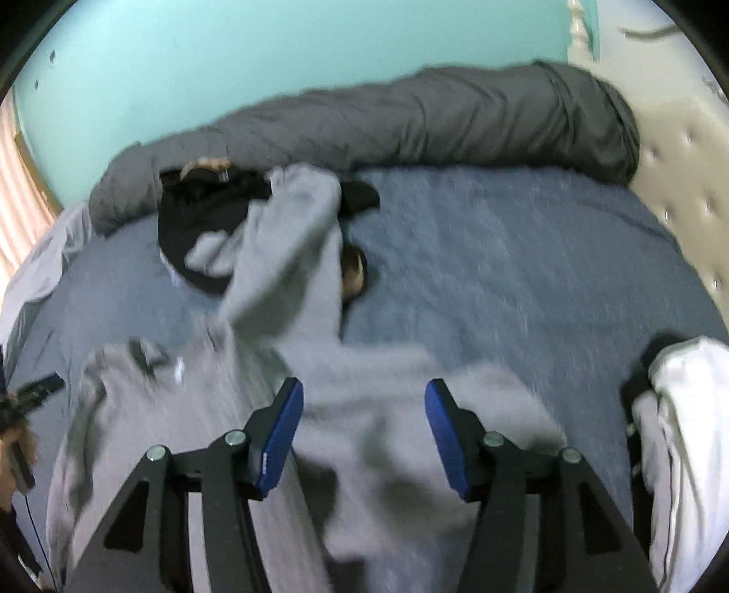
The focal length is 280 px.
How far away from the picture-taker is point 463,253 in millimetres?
380

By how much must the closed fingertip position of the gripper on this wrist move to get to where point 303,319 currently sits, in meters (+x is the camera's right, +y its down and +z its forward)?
(-0.073, -0.026, 0.198)

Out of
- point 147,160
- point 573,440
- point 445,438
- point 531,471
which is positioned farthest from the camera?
point 147,160

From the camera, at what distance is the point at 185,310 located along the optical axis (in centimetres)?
40.5

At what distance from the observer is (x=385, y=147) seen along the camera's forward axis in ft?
1.72

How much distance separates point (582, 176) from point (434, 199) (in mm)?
392

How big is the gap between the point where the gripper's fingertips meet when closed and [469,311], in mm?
231

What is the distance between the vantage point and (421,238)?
16.29 inches

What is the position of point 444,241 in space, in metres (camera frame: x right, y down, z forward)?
(0.121, -0.106, 0.402)

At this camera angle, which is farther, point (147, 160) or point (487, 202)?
point (147, 160)

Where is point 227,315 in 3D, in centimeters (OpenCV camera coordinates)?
(-13.7, 0.4, 25.6)

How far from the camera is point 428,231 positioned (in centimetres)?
42.2

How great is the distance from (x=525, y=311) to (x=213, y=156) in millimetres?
770

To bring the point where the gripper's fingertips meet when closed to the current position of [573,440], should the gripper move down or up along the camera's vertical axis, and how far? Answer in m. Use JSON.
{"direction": "down", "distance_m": 0.093}

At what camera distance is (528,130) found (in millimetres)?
419

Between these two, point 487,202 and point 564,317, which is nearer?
point 564,317

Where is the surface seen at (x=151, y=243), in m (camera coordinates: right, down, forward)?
(-0.564, -0.181, 0.568)

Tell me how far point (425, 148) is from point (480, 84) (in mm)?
237

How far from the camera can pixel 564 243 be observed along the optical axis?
1.168ft

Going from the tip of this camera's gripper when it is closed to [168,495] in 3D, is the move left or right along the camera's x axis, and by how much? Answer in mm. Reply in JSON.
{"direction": "left", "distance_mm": 54}

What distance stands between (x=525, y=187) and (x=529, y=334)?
1.169 feet

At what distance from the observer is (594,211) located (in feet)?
1.25

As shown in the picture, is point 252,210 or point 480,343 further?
point 252,210

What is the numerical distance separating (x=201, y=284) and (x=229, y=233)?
110 millimetres

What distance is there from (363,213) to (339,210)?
0.04 meters

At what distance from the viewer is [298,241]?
0.34 meters

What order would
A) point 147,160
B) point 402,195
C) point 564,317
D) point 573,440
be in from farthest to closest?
point 147,160
point 402,195
point 564,317
point 573,440
